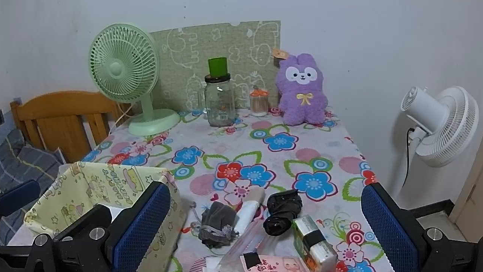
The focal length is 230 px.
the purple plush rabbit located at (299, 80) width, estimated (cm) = 12
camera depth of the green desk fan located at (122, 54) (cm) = 47
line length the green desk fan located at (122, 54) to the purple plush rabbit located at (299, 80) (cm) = 47
